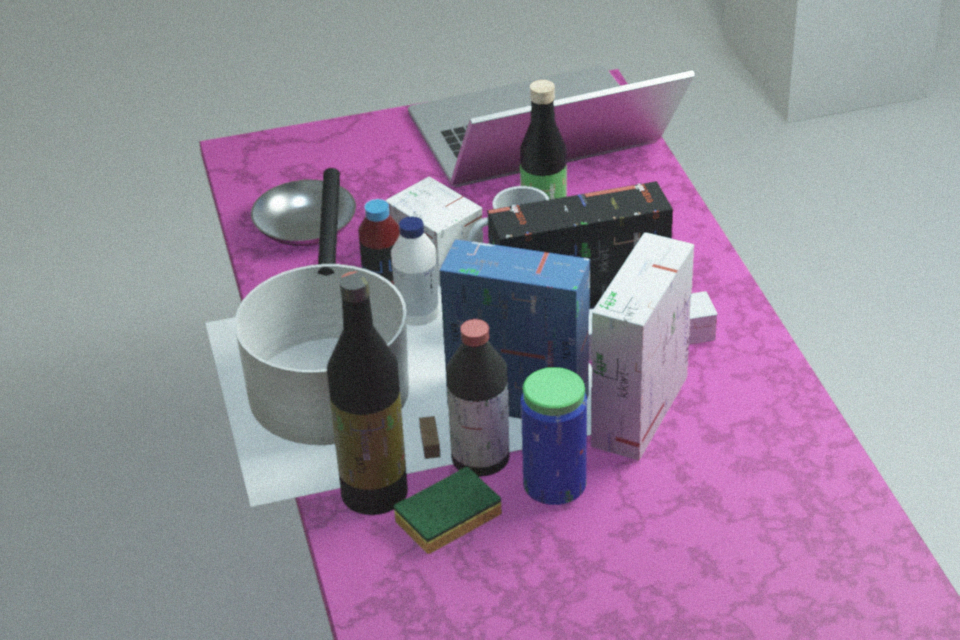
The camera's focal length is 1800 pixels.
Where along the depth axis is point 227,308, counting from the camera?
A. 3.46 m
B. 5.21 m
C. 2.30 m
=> A. 3.46 m
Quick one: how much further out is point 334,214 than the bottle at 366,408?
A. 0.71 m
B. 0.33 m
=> B. 0.33 m
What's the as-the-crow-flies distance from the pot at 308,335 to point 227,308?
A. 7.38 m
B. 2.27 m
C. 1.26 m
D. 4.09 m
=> C. 1.26 m
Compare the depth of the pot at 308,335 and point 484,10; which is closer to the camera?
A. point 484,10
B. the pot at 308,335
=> B. the pot at 308,335
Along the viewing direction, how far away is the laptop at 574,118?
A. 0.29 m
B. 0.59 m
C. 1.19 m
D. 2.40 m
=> D. 2.40 m
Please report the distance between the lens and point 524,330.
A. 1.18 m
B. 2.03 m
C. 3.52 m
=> B. 2.03 m
